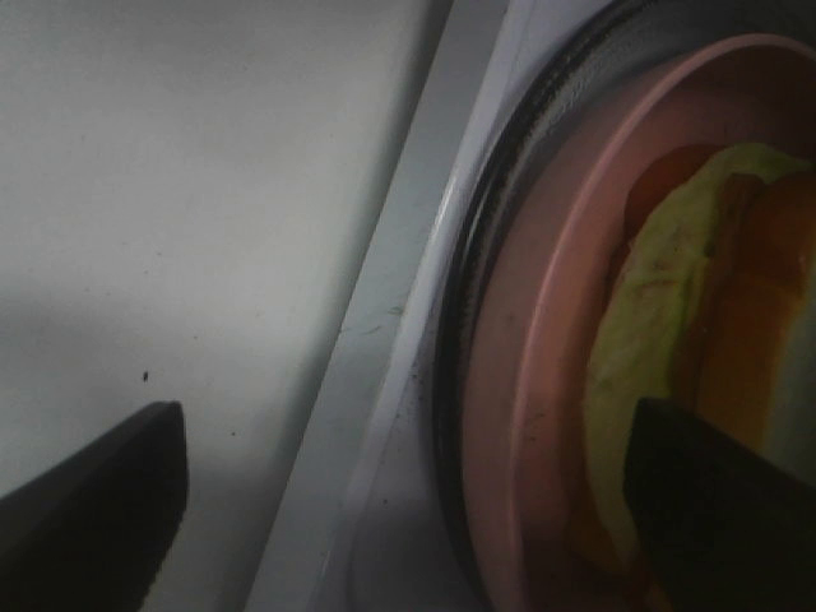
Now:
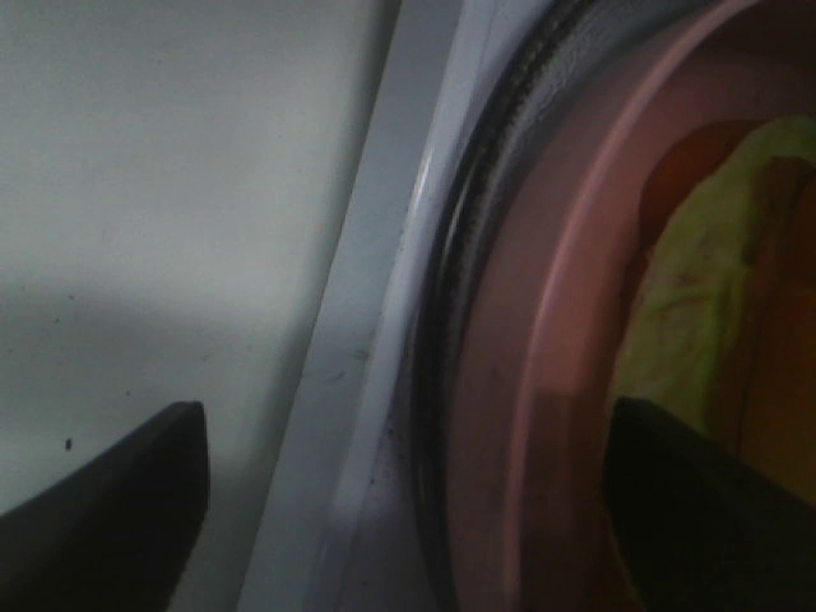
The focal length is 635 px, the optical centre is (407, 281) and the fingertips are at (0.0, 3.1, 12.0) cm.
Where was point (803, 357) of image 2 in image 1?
[748, 330]
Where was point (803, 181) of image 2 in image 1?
[756, 193]
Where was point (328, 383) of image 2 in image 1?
[366, 334]
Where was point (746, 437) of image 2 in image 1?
[701, 396]
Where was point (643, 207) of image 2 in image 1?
[628, 207]
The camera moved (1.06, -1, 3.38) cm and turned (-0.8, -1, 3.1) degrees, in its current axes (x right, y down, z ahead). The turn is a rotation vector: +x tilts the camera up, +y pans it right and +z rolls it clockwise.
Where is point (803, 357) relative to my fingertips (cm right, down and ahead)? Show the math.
In image 1: (748, 330)
Lens distortion: small
Corrected for the turn = (748, 330) rotated by (0.8, 1, -3.1) degrees = (764, 303)
Parallax in y = 303 - 357 = -54 px
Pixels from centre = 303 - 281 = 22 px
Depth = (focal length * move down - pixels from centre * move ahead) / parallax = (635 * (-1) - 22 * 3.38) / (-54) = (-635 - 74.36) / (-54) = -709.36 / (-54) = 13.1 cm
Right of the camera = (x - centre x) * depth / focal length = (803 - 407) * 13.1 / 635 = 8.2 cm
Down from the camera = (y - centre y) * depth / focal length = (357 - 281) * 13.1 / 635 = 1.6 cm
Offset = (right, down, depth) - fingertips = (8.2, 1.6, 13.1) - (0.0, 3.1, 12.0) = (8.2, -1.5, 1.1) cm
Between the fingers? no
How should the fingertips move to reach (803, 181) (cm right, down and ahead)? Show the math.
In image 1: (756, 193)
Lens distortion: small
Corrected for the turn = (756, 193) rotated by (0.8, 1, -3.1) degrees = (766, 164)
Parallax in x = 766 - 803 = -37 px
Pixels from centre = 766 - 407 = 359 px
Depth = (focal length * move right - pixels from centre * move ahead) / parallax = (635 * 1.06 - 359 * 3.38) / (-37) = (673.1 - 1213.42) / (-37) = -540.32 / (-37) = 14.6 cm
Right of the camera = (x - centre x) * depth / focal length = (803 - 407) * 14.6 / 635 = 9.1 cm
Down from the camera = (y - centre y) * depth / focal length = (181 - 281) * 14.6 / 635 = -2.3 cm
Offset = (right, down, depth) - fingertips = (9.1, -2.3, 14.6) - (0.0, 3.1, 12.0) = (9.1, -5.4, 2.6) cm
Between the fingers? no
